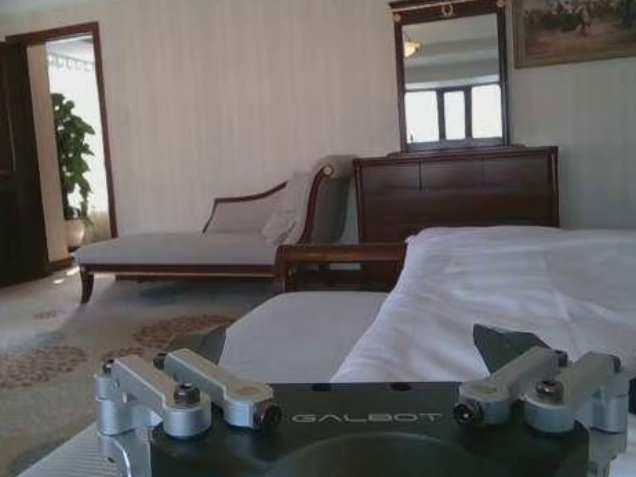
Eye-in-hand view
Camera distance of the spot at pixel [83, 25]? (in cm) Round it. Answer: 422 cm
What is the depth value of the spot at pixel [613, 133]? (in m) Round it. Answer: 3.28 m
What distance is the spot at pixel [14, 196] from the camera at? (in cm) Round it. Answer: 446 cm
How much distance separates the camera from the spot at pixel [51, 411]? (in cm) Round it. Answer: 207 cm
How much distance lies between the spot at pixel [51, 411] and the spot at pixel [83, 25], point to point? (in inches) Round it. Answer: 129 in
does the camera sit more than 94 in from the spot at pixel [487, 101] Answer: Yes
